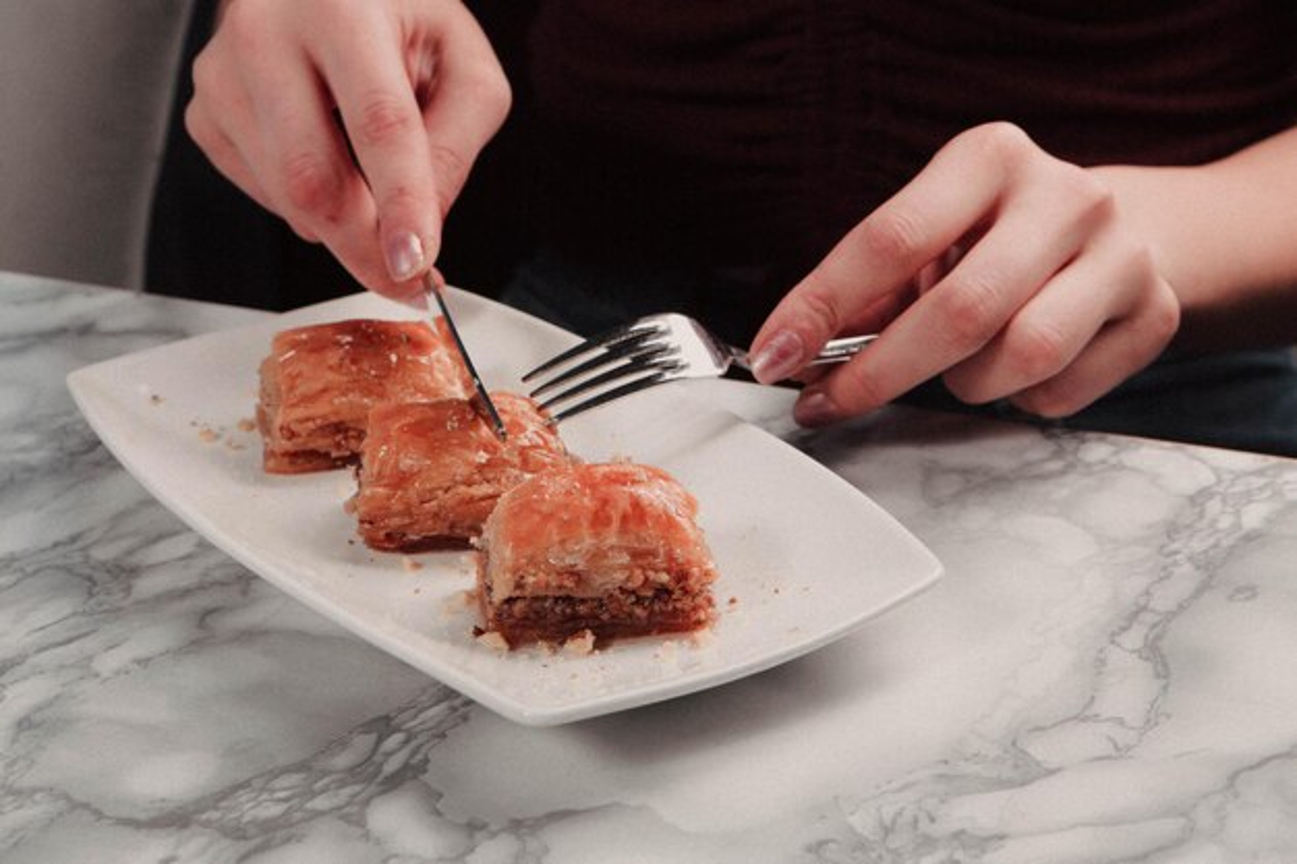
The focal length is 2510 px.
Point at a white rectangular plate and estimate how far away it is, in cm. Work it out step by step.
Location: (423, 608)
Edges: (81, 409), (920, 589)
Size in pixels = sqrt((920 - 81)^2 + (589 - 409)^2) = 858 px
Real size ≈ 20.7 cm
Distance = focal length * real size / size in pixels = 2510 * 20.7 / 858 = 60.6 cm
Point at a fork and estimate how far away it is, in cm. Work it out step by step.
Location: (647, 363)
Edges: (523, 380), (875, 334)
Size in pixels = sqrt((875 - 523)^2 + (380 - 334)^2) = 355 px
Real size ≈ 9.3 cm
Distance = focal length * real size / size in pixels = 2510 * 9.3 / 355 = 65.8 cm
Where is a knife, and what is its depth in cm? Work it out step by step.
Location: (454, 334)
Edges: (427, 272), (504, 440)
Size in pixels = sqrt((504 - 427)^2 + (440 - 272)^2) = 185 px
Real size ≈ 4.7 cm
Distance = focal length * real size / size in pixels = 2510 * 4.7 / 185 = 63.8 cm
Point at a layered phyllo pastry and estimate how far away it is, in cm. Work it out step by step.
Location: (595, 558)
Edges: (479, 566), (705, 548)
Size in pixels = sqrt((705 - 479)^2 + (566 - 548)^2) = 227 px
Real size ≈ 5.1 cm
Distance = focal length * real size / size in pixels = 2510 * 5.1 / 227 = 56.4 cm
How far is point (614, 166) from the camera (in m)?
0.835
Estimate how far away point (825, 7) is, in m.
0.763
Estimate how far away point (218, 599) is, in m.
0.603
